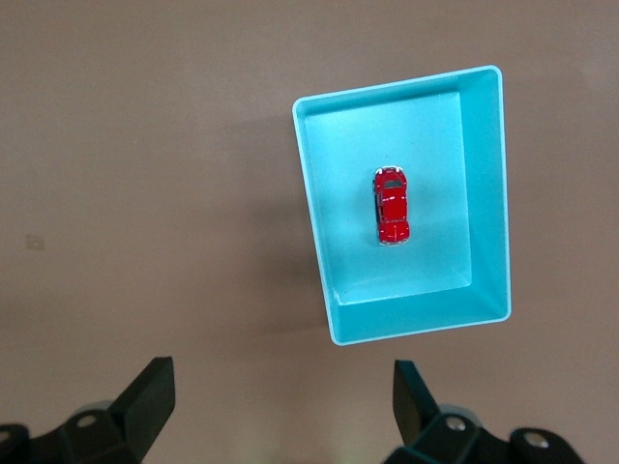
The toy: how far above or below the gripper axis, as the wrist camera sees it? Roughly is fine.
5 cm up.

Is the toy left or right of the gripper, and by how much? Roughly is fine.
12 cm to the right.

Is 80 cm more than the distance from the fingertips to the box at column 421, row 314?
Yes.

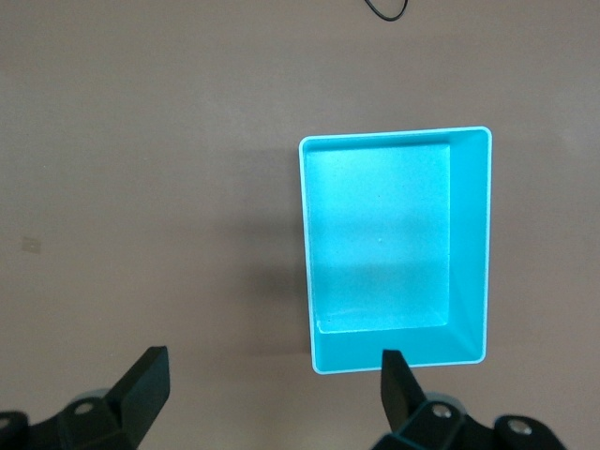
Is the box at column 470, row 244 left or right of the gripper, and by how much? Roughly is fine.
25 cm to the right.

